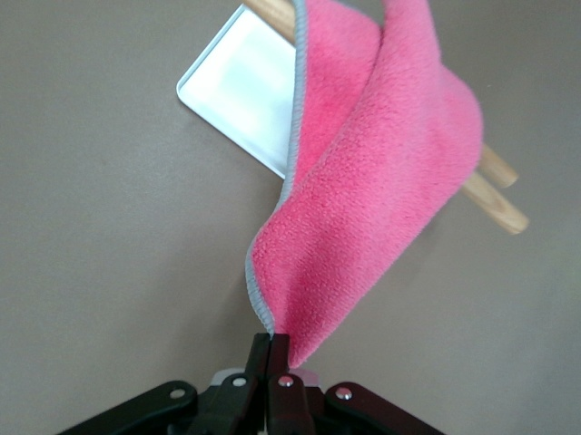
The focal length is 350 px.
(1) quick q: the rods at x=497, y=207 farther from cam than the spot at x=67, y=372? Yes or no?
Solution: No
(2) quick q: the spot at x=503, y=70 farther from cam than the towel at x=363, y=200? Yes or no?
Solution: Yes
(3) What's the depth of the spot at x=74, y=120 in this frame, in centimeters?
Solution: The spot at x=74, y=120 sits about 26.5 cm away.
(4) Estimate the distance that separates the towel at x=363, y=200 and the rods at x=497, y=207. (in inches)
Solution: Looks like 4.4 in.
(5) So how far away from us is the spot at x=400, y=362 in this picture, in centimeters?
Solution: It's roughly 33.8 cm from the lens.
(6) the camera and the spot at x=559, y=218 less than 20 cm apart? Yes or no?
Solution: No
